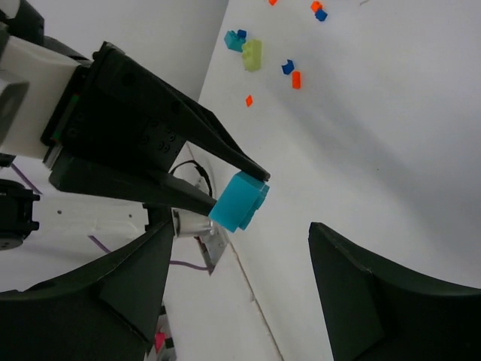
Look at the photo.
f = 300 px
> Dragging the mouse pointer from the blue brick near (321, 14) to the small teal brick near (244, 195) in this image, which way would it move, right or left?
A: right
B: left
B
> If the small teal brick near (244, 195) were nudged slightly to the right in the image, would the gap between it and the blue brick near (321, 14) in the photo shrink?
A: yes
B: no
A
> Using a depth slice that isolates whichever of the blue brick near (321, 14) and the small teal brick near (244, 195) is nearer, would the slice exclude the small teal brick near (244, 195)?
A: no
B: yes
A
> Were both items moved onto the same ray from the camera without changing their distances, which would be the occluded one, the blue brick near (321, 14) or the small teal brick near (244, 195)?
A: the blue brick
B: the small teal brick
A
